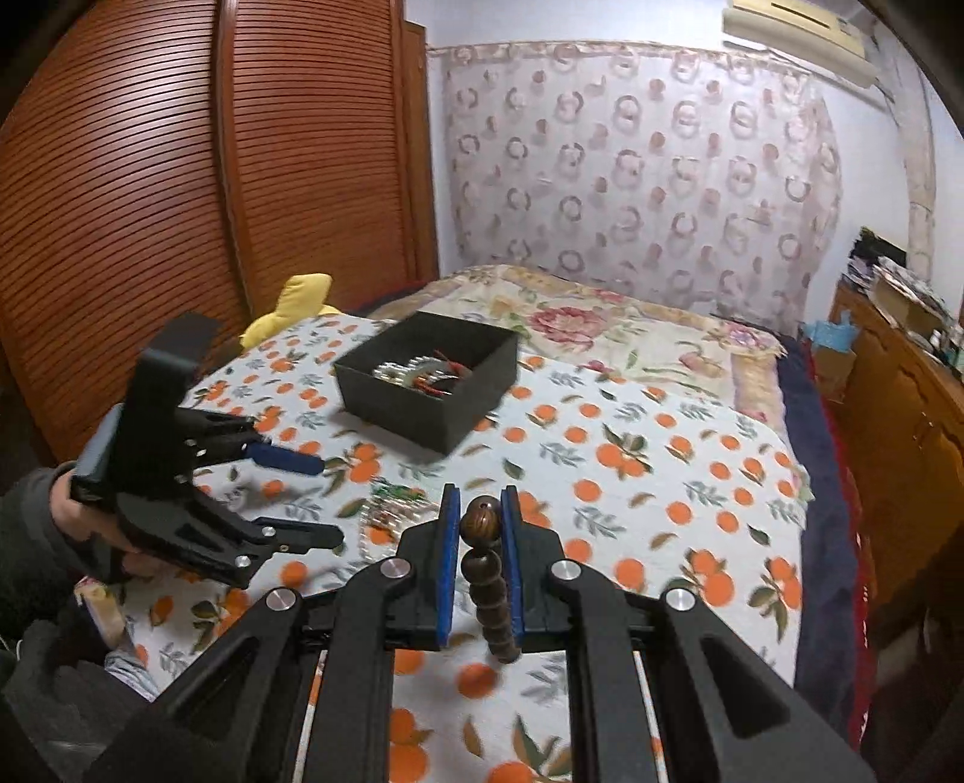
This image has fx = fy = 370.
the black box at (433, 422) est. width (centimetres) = 14.9
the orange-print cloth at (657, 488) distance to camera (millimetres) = 261
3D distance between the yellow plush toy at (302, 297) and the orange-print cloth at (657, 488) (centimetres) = 72.0
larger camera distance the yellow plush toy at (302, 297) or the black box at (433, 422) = yellow plush toy
